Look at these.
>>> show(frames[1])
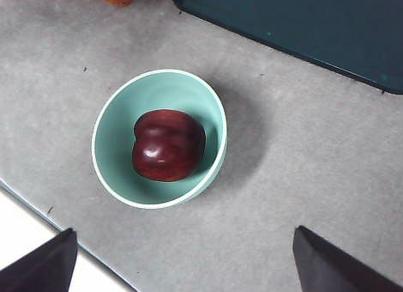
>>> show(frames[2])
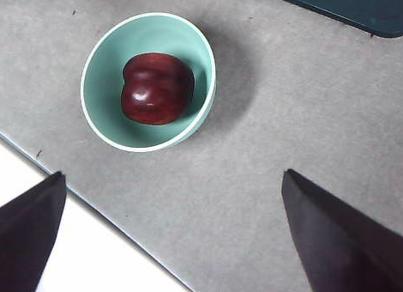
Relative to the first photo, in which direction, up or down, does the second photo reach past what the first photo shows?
down
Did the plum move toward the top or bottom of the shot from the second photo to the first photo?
bottom
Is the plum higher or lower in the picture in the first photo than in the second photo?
lower
